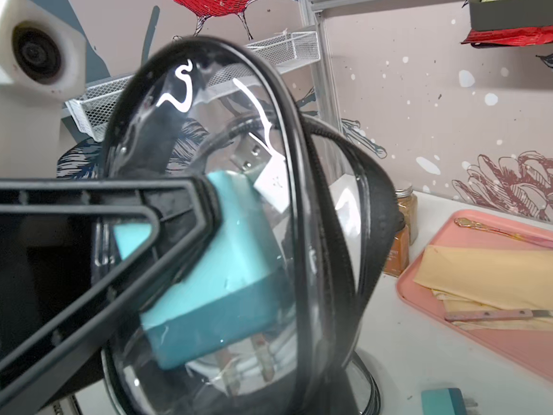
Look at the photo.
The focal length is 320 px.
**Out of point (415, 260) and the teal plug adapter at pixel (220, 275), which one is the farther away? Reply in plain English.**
From the camera's viewpoint, the farther of point (415, 260) and the teal plug adapter at pixel (220, 275) is point (415, 260).

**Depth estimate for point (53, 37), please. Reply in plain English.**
Point (53, 37) has a depth from the camera of 5.9 inches.

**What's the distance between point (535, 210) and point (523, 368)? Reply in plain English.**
In the real scene, point (535, 210) and point (523, 368) are separated by 14.1 inches, point to point.

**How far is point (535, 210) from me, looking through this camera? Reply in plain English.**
From the viewpoint of this photo, point (535, 210) is 22.7 inches away.

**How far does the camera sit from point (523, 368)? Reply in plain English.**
Point (523, 368) appears at a camera distance of 14.2 inches.

